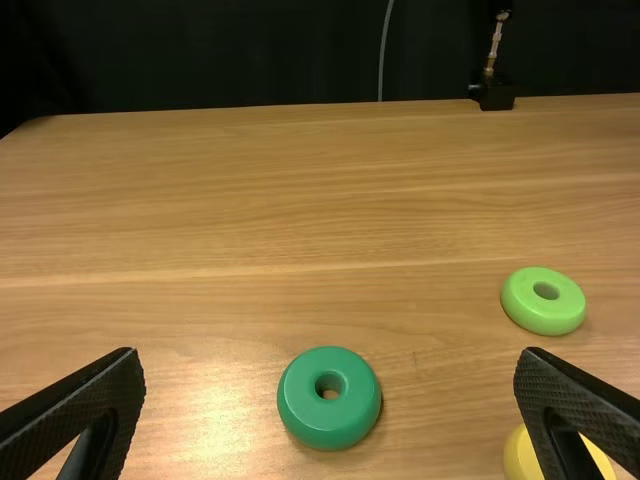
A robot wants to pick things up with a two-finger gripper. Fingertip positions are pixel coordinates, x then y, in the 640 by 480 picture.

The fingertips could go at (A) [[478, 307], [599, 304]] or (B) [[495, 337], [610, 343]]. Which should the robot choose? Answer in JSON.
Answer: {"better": "A", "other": "slips"}

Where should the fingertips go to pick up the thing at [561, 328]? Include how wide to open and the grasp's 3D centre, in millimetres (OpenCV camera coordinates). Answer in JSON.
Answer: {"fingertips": [[487, 283], [597, 333]], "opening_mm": 74, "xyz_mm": [151, 48, 273]}

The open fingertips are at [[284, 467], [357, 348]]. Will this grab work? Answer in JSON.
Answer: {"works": true}

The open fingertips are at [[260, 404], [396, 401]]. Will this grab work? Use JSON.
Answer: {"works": true}

